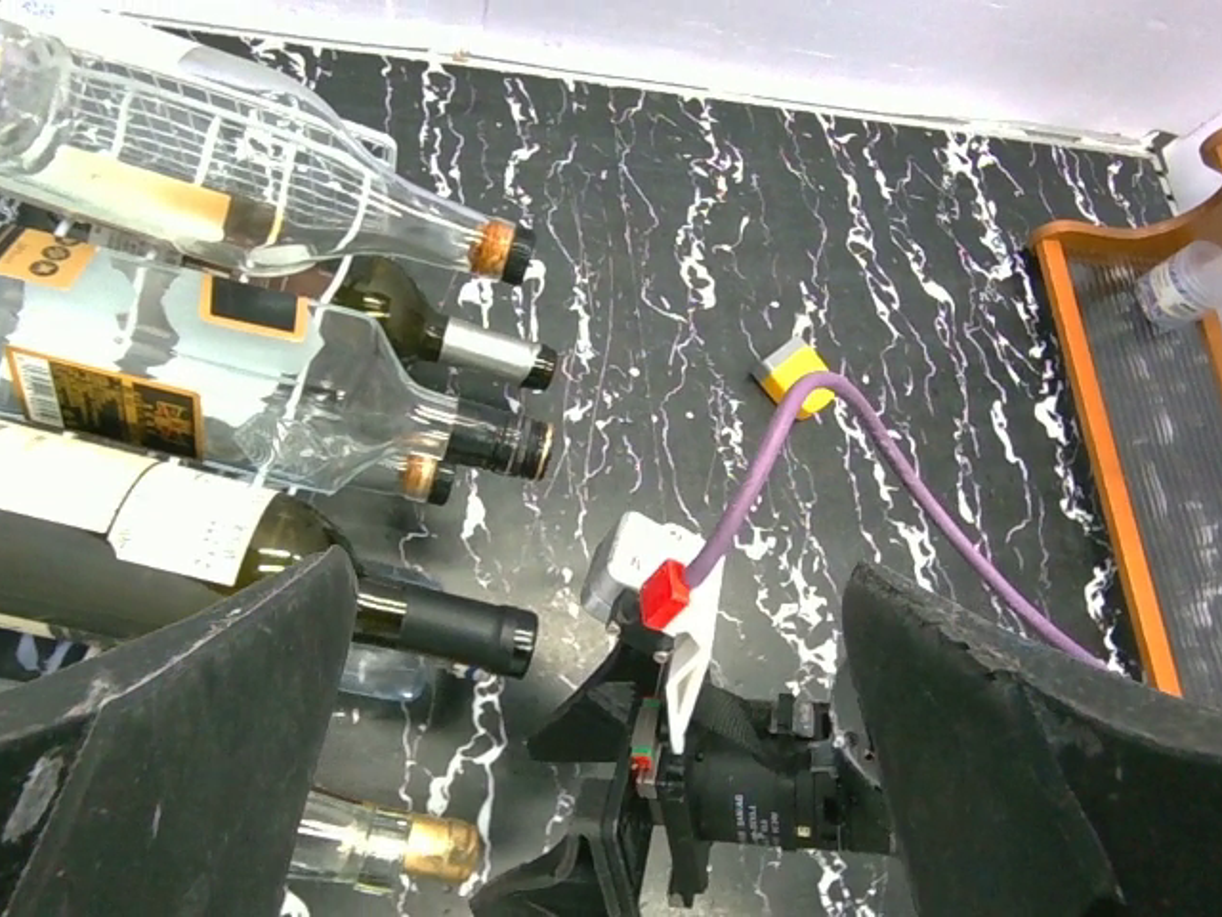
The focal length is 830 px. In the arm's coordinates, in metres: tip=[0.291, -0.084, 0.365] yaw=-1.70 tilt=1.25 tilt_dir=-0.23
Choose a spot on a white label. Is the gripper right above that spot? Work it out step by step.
White label: pixel (189, 514)
Going straight down, the gripper lands at: (403, 708)
Gap right in the image ~ -0.099 m
Gap up in the image ~ 0.054 m
Image right, in the arm's axes = (cos(yaw), sin(yaw)) = (cos(-1.70), sin(-1.70)) = (-0.129, -0.992)
Image up, in the arm's axes = (-sin(yaw), cos(yaw)) = (0.992, -0.129)
Move = gap right * image right + gap up * image up = -0.099 * (-0.129, -0.992) + 0.054 * (0.992, -0.129) = (0.066, 0.091) m
New position = tip + move = (0.291, -0.084) + (0.066, 0.091) = (0.357, 0.007) m
Distance to move = sqrt(0.066**2 + 0.091**2) = 0.112 m
Lined up (within 0.02 m)? 0.112 >= 0.02, so no
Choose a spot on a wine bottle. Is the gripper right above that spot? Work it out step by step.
Wine bottle: pixel (94, 115)
Going straight down, the gripper lands at: (403, 708)
Gap right in the image ~ -0.178 m
Gap up in the image ~ 0.249 m
Image right, in the arm's axes = (cos(yaw), sin(yaw)) = (cos(-1.70), sin(-1.70)) = (-0.129, -0.992)
Image up, in the arm's axes = (-sin(yaw), cos(yaw)) = (0.992, -0.129)
Move = gap right * image right + gap up * image up = -0.178 * (-0.129, -0.992) + 0.249 * (0.992, -0.129) = (0.270, 0.144) m
New position = tip + move = (0.291, -0.084) + (0.270, 0.144) = (0.561, 0.060) m
Distance to move = sqrt(0.270**2 + 0.144**2) = 0.306 m
Lined up (within 0.02 m)? 0.306 >= 0.02, so no
